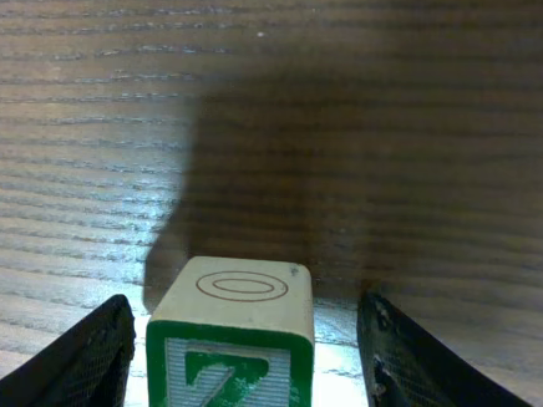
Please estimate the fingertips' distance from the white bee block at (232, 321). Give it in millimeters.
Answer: 26 mm
